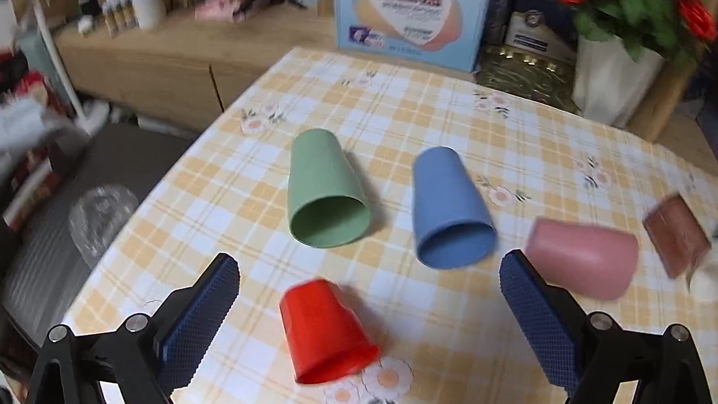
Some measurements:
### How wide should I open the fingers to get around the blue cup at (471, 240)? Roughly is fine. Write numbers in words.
Six centimetres.

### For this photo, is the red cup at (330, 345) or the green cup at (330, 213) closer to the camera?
The red cup.

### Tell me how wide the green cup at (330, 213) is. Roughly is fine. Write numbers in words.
Six centimetres.

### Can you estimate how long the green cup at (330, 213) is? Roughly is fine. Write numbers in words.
Eleven centimetres.

